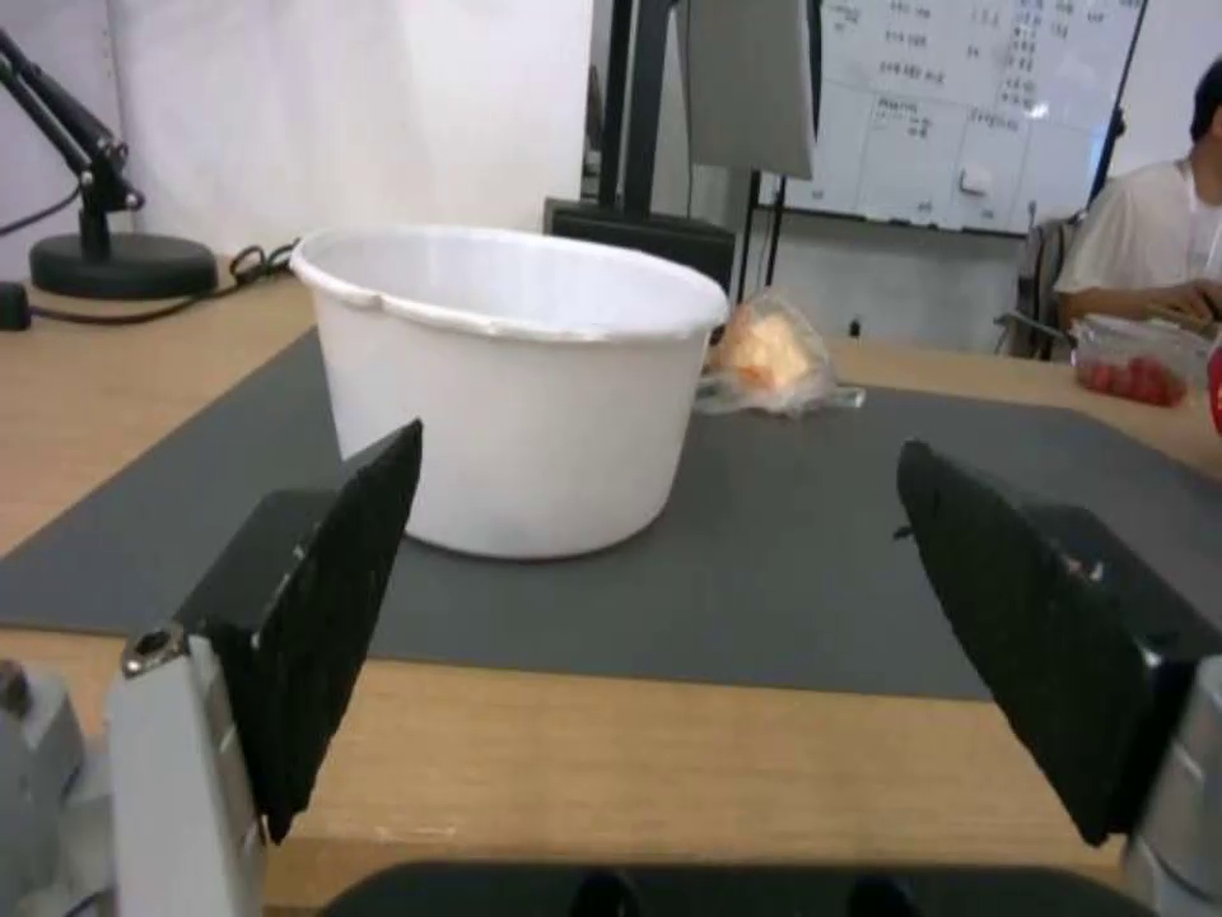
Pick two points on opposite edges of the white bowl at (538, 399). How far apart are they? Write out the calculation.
Actual size: about 17.6 cm
Opposite edges: (323, 365), (687, 424)
Size in pixels = sqrt((687 - 323)^2 + (424 - 365)^2) = 369 px
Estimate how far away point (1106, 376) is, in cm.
77.6
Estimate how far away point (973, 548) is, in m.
0.105
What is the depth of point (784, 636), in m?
0.277
